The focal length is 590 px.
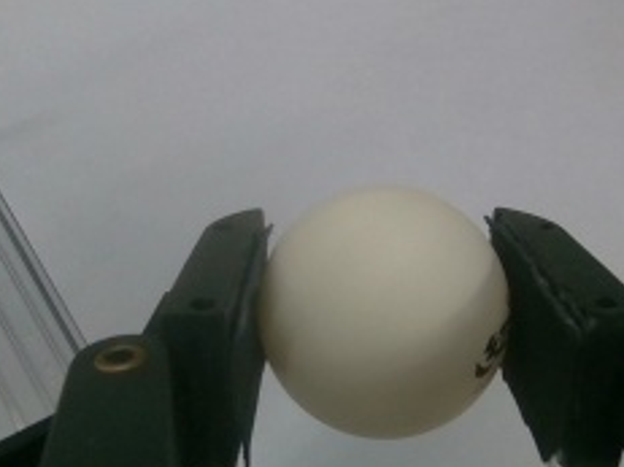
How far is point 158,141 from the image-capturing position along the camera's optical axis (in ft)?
0.84

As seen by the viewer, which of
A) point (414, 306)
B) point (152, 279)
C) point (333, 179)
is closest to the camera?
point (414, 306)

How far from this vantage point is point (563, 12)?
1.107ft

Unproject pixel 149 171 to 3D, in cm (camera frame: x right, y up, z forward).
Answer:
(-6.8, 2.6, 24.9)

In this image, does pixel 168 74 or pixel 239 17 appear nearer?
pixel 168 74

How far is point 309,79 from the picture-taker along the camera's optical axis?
0.28m

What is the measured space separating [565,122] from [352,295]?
271mm

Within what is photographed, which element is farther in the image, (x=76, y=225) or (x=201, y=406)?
(x=76, y=225)

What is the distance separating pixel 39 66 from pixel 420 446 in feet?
0.75

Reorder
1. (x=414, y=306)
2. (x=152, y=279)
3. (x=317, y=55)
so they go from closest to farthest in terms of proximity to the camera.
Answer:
(x=414, y=306), (x=152, y=279), (x=317, y=55)

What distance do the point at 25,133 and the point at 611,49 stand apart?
0.31 metres

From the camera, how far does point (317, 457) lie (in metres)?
0.21

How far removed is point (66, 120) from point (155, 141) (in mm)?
39

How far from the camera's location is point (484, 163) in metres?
0.28

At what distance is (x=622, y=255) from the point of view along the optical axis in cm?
27.1

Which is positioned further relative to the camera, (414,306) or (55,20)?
(55,20)

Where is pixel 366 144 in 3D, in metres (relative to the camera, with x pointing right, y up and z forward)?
(0.025, 0.042, 0.273)

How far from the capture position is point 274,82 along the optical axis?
280 millimetres

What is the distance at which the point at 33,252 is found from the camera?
226 millimetres

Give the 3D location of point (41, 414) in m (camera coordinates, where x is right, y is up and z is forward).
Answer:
(-0.092, -0.062, 0.202)

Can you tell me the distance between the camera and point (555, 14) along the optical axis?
0.34 metres

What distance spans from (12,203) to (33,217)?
0.034 feet

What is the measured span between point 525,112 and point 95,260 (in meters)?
0.22
